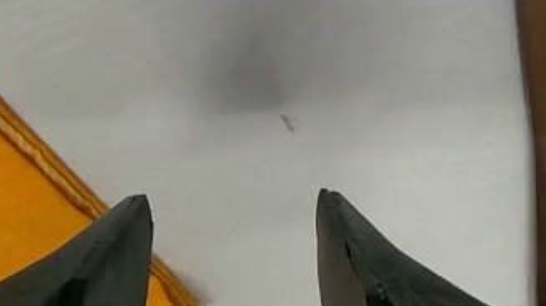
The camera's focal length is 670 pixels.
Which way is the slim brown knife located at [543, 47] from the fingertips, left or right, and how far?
0.075 m to the right
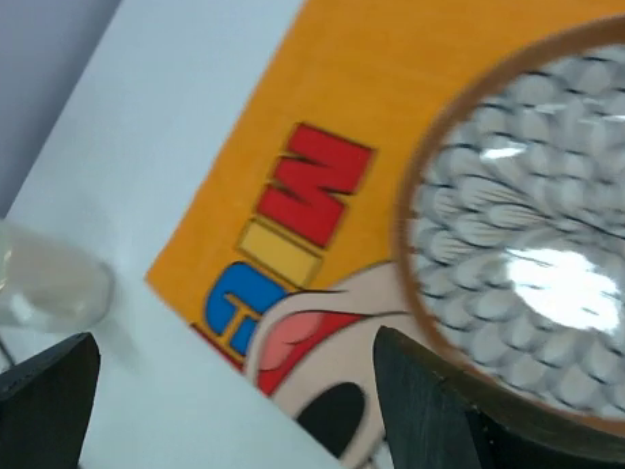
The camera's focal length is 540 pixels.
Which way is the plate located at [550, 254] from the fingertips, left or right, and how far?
0.161 m to the right
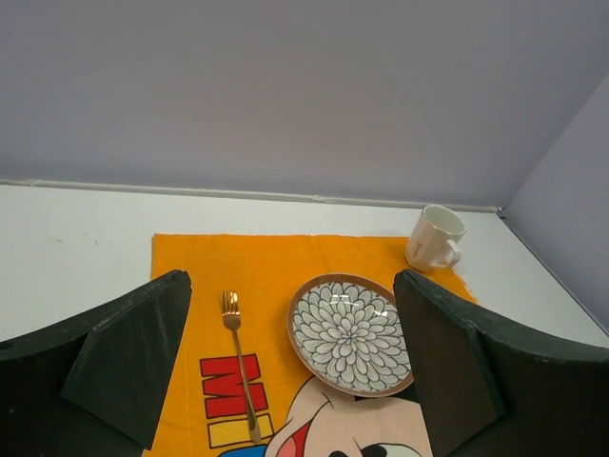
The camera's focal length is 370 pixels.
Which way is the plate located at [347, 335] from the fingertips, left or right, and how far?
0.067 m to the right
